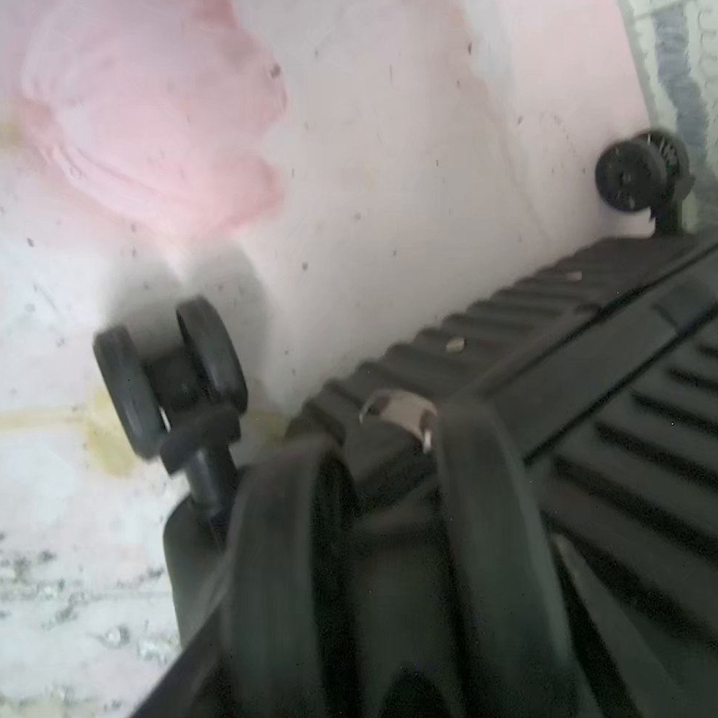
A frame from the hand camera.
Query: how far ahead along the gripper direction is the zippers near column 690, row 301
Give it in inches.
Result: 4.7in
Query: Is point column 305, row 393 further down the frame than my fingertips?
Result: no
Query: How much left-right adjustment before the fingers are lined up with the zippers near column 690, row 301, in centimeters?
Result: right by 11.4cm
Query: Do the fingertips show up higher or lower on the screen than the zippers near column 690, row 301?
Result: lower
